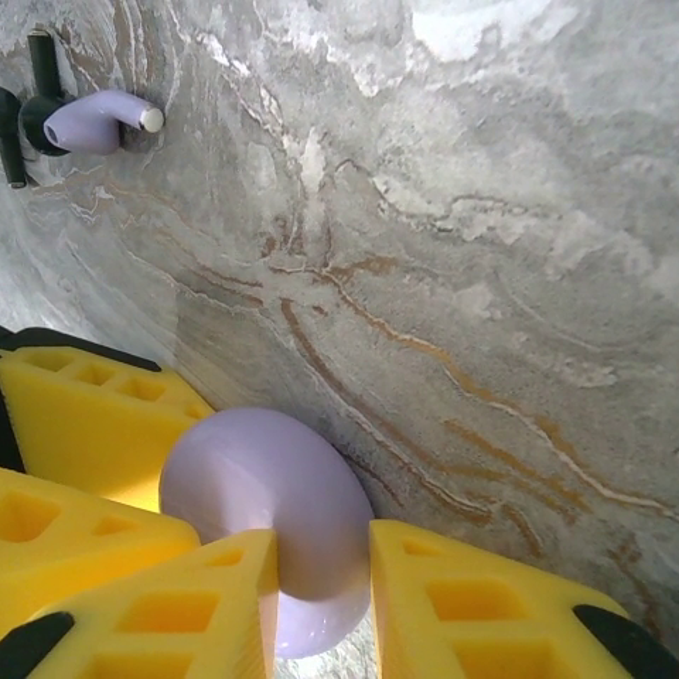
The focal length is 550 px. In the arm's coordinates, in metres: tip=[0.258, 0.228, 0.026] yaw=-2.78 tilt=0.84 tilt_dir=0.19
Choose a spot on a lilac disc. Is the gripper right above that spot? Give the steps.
Lilac disc: pixel (249, 467)
Going straight down, the gripper lands at: (322, 549)
Gap right in the image ≈ -0.012 m
Gap up in the image ≈ 0.012 m
Image right, in the arm's axes = (cos(yaw), sin(yaw)) = (cos(-2.78), sin(-2.78)) = (-0.935, -0.354)
Image up, in the arm's axes = (-sin(yaw), cos(yaw)) = (0.354, -0.935)
Move = gap right * image right + gap up * image up = -0.012 * (-0.935, -0.354) + 0.012 * (0.354, -0.935) = (0.015, -0.007) m
Goal = tip + move = (0.258, 0.228) + (0.015, -0.007) = (0.273, 0.221) m
Distance to move = sqrt(0.015^2 + (-0.007)^2) = 0.017 m
Lined up (within 0.02 m)? 0.017 < 0.02, so yes
